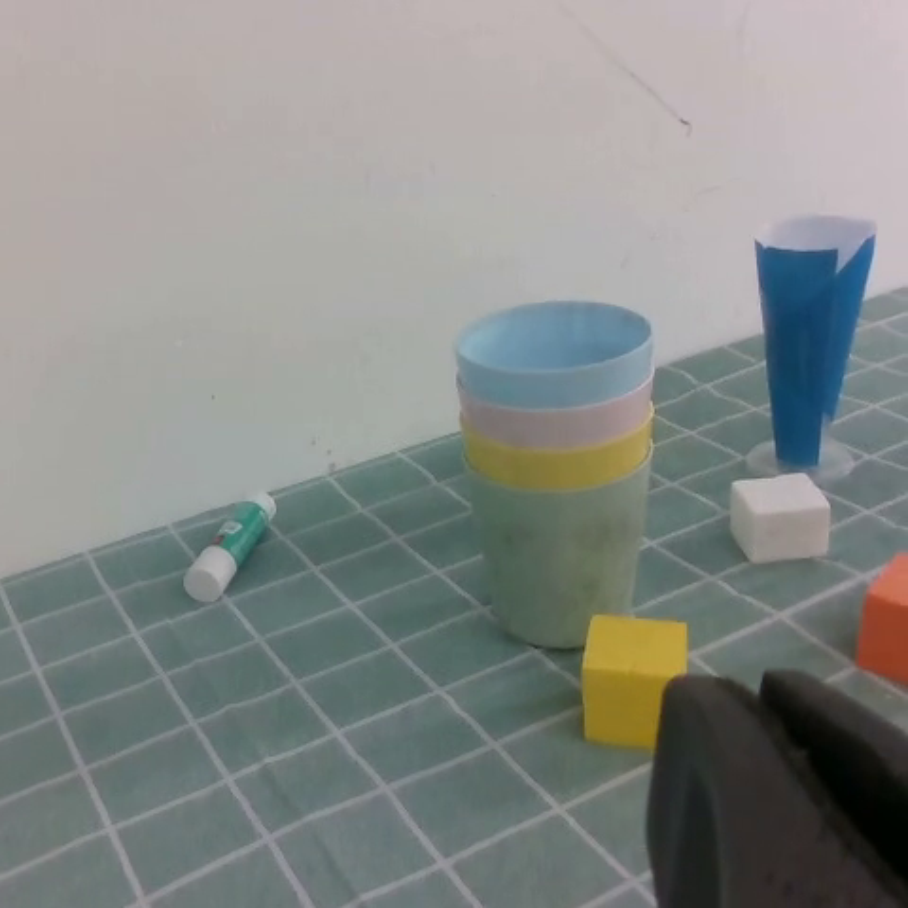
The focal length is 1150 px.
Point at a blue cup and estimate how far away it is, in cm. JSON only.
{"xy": [814, 260], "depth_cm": 54.7}
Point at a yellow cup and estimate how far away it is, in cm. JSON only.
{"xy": [523, 468], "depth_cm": 44.6}
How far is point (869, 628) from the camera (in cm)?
45.8
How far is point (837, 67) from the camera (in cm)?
74.7
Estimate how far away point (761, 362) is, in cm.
75.8
